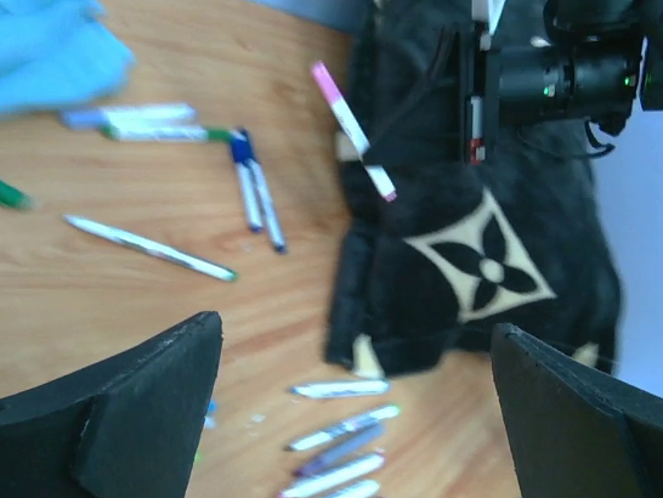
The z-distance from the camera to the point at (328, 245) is 51.0 cm.
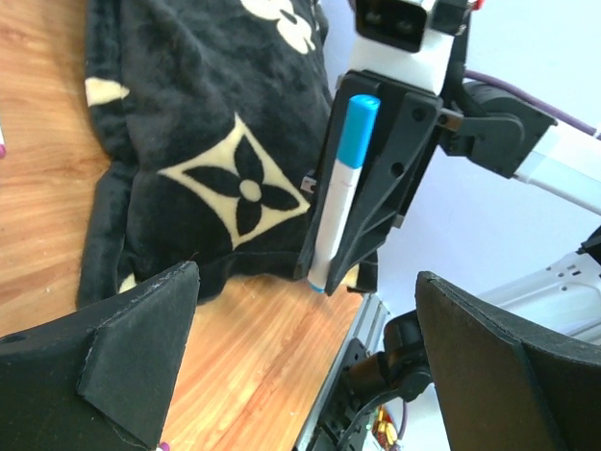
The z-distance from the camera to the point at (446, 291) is 11.5 cm.
